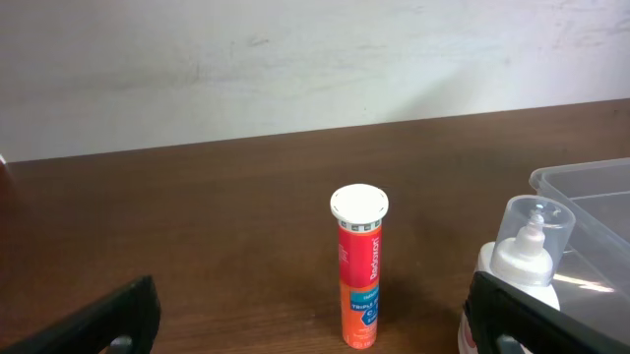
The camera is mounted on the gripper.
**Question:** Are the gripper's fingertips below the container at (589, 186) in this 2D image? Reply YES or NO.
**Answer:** YES.

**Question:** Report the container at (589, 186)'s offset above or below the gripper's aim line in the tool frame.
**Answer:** Down 5.2 cm.

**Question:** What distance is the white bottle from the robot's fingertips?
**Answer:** 15.1 cm.

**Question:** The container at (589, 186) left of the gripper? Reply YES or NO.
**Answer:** NO.

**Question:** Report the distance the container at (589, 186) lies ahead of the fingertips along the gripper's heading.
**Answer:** 16.6 cm.

